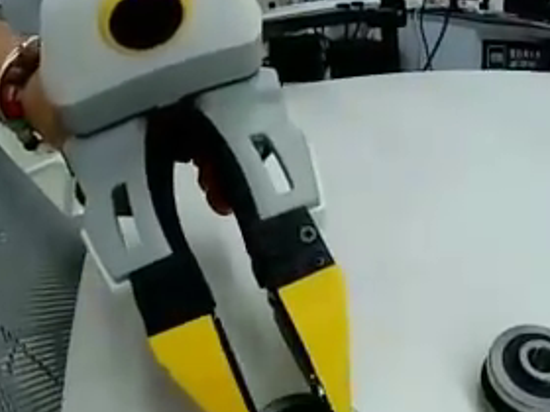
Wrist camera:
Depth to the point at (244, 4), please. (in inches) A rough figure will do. 5 in
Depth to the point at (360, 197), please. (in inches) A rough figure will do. 11 in
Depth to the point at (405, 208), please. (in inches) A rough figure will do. 10 in
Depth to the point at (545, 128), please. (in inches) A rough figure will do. 15 in
